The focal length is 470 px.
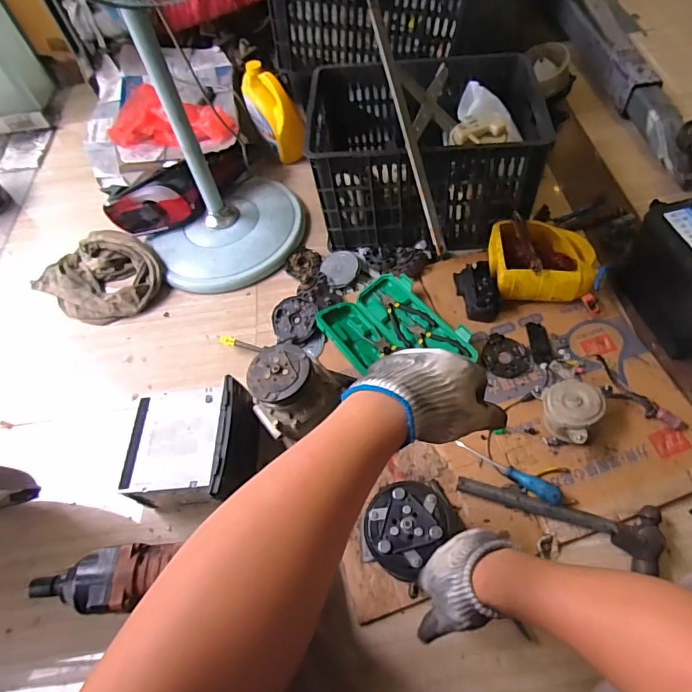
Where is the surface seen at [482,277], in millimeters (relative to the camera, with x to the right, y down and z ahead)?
(293, -147, 982)

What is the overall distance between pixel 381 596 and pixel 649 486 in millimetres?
493

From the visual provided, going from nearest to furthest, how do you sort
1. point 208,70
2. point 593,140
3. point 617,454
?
point 617,454 < point 593,140 < point 208,70

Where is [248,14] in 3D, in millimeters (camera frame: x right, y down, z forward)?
(-303, -1060, 1548)

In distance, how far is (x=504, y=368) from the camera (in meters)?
0.933

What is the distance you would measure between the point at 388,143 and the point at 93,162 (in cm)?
81.8

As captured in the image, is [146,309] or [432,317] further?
[146,309]

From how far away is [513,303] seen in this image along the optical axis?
1.007 metres

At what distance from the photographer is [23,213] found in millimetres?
1540

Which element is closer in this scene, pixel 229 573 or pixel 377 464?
pixel 229 573

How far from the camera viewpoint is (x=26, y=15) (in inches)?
68.50

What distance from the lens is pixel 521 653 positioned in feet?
2.300

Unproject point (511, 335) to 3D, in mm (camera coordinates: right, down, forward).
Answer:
(352, -23, 966)

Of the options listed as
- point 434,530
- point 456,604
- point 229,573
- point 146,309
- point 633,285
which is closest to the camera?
point 229,573

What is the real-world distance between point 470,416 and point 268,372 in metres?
0.469

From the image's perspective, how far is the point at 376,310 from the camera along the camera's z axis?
1034 mm

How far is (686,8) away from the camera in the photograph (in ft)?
5.771

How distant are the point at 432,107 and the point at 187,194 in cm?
64.4

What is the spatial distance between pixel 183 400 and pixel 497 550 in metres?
0.628

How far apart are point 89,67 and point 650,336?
5.777 ft

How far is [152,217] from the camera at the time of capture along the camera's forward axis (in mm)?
1246

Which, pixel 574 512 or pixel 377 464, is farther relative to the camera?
pixel 574 512

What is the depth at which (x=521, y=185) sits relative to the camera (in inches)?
38.43
